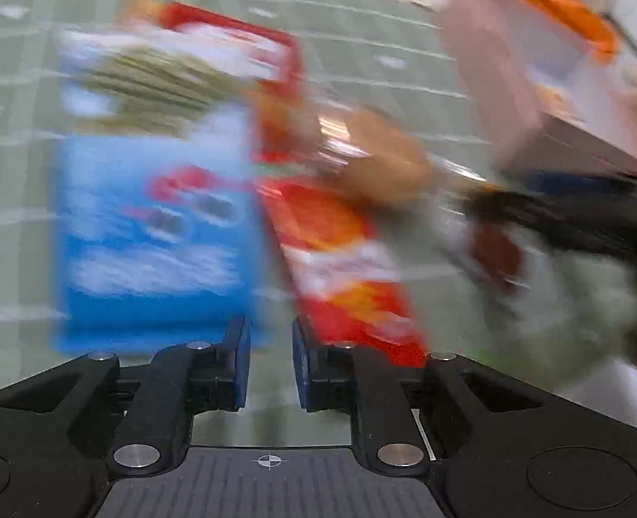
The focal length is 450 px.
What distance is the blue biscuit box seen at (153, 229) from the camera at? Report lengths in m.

0.178 m

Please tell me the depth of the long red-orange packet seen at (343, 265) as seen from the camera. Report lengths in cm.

21.9 cm

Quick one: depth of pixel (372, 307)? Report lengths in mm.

211 mm

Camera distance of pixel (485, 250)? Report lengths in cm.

25.3 cm

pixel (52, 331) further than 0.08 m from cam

Yep

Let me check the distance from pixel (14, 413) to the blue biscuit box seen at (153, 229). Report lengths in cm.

12.4 cm

